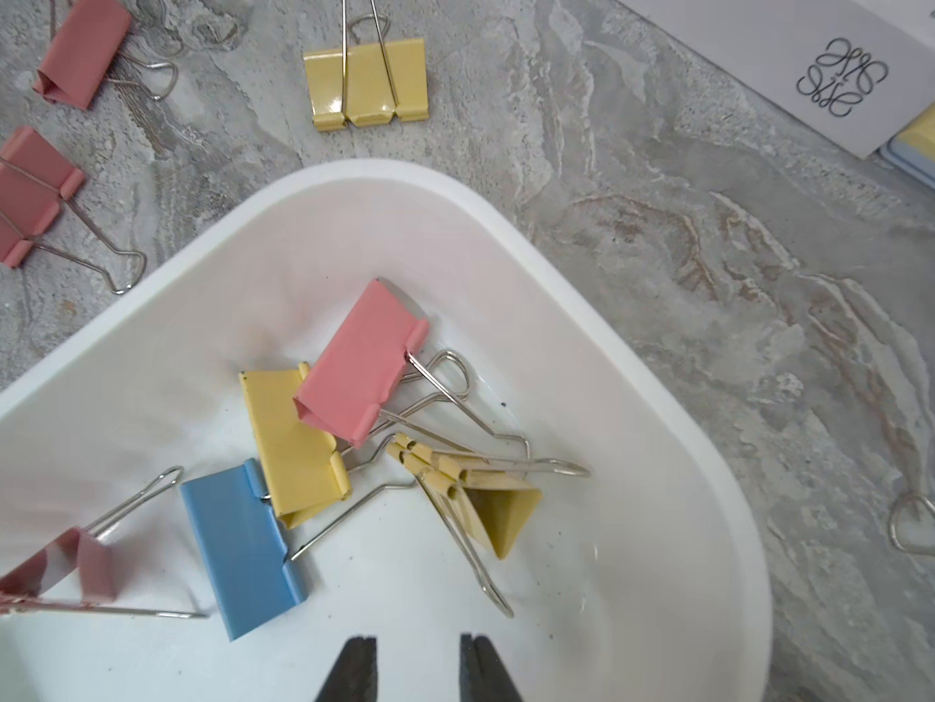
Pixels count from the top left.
> Which of the yellow clip at (306, 476) or the pink binder clip at (76, 551) would a right-to-left scan of the image pass over first?
the yellow clip
> In the camera image, which way should you not move to go from the pink binder clip at (76, 551) toward the yellow clip at (306, 476), left or right?
left
